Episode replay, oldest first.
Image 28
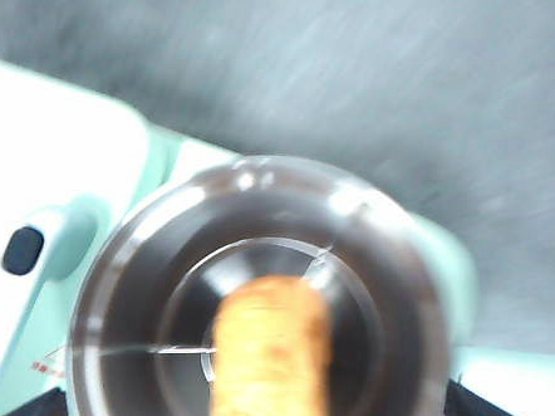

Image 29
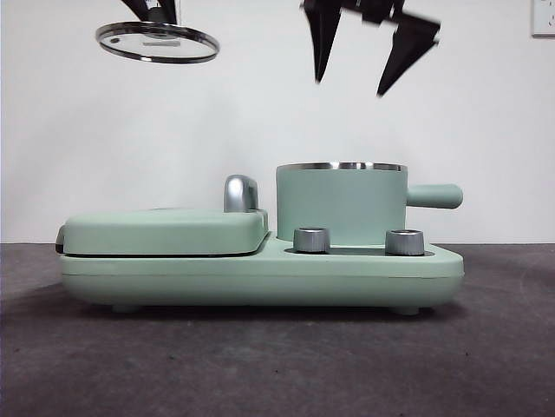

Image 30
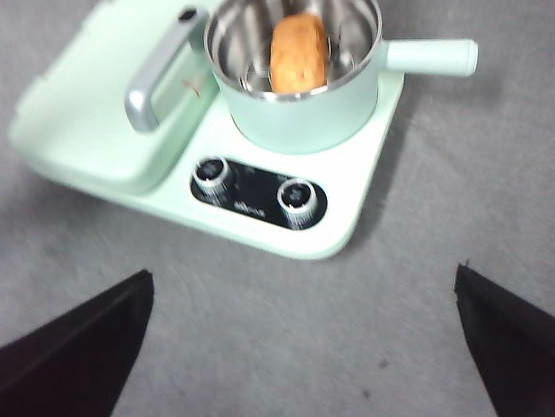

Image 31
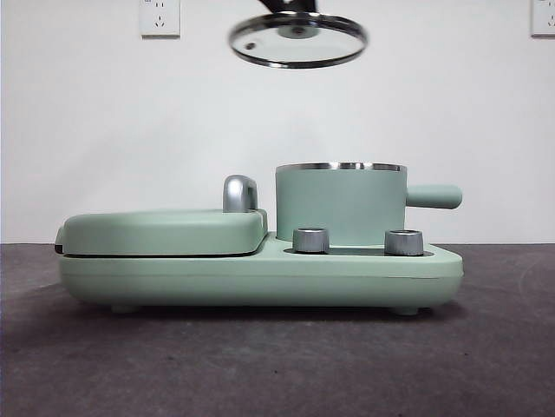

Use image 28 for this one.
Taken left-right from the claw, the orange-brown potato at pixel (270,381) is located 0.2 inches to the right.
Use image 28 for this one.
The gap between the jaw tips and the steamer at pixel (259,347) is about 3.8 inches.
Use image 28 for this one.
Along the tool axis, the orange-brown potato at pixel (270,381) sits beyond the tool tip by 3.2 inches.
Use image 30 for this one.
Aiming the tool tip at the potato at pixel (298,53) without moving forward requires 0.2 inches to the left and 1.2 inches up.
